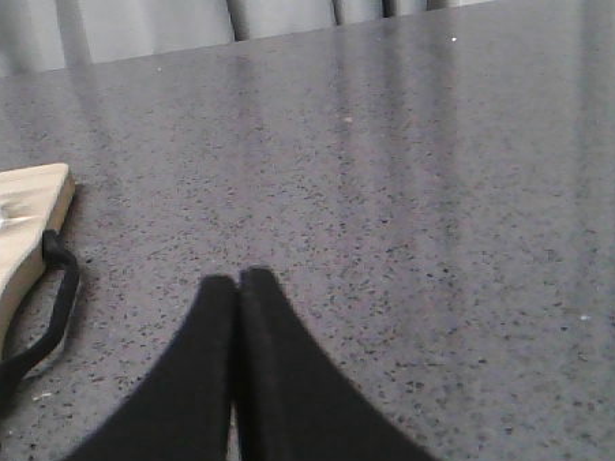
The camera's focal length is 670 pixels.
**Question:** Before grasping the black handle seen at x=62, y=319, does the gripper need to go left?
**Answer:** Yes.

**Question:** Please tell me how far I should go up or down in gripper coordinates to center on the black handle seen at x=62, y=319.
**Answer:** Down by 9.3 centimeters.

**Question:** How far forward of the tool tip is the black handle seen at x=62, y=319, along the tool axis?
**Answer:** 13.0 centimeters.

